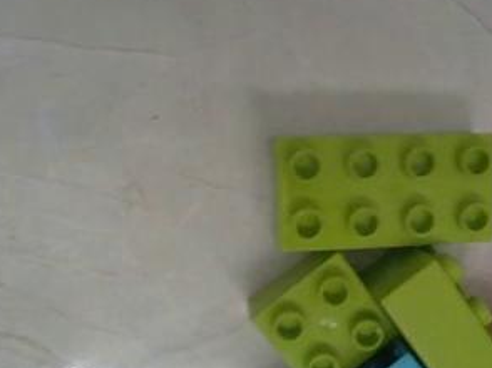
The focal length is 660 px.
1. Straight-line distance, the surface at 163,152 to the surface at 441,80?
It's about 86 millimetres.
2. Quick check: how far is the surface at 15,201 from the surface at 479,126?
Roughly 140 millimetres in a straight line.
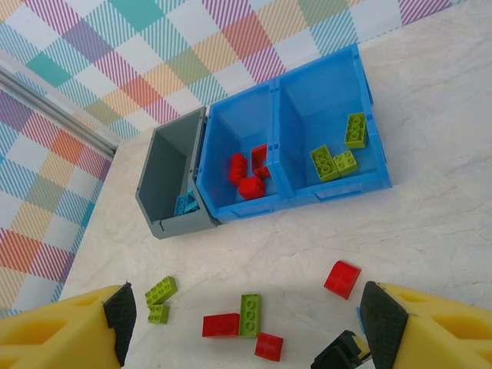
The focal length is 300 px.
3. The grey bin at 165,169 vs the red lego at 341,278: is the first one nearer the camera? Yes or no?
no
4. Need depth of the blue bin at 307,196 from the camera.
Close to 476 millimetres.
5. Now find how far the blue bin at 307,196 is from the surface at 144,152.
Looks like 614 millimetres.
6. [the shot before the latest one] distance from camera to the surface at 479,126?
Its depth is about 200 millimetres.
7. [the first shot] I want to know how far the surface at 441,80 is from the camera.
I'd say 199 millimetres.
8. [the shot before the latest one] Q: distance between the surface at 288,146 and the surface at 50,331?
Best guess: 91 millimetres.
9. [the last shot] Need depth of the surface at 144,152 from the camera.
Somewhere near 923 millimetres.
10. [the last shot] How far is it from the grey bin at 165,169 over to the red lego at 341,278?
Just about 455 millimetres.
